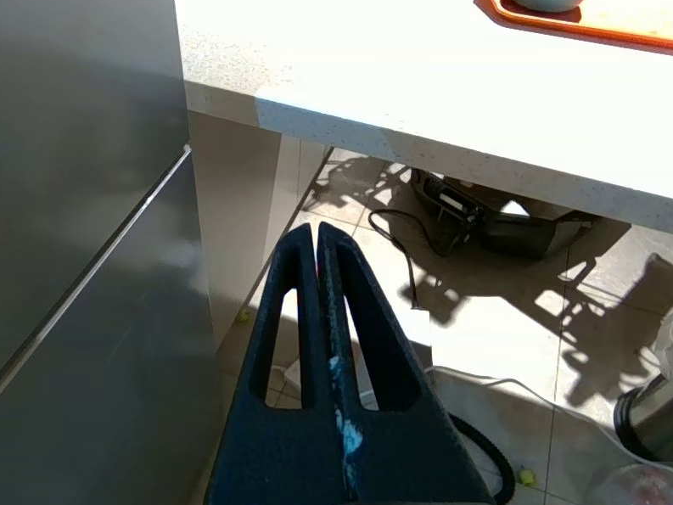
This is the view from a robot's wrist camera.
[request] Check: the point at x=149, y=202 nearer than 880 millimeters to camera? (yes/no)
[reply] Yes
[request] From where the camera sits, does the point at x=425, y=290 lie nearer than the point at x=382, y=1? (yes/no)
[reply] No
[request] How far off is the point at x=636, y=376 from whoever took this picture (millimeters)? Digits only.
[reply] 1436
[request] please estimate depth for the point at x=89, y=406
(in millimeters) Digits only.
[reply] 490
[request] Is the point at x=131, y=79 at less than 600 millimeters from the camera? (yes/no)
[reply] Yes
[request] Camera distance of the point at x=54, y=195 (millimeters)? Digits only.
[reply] 363
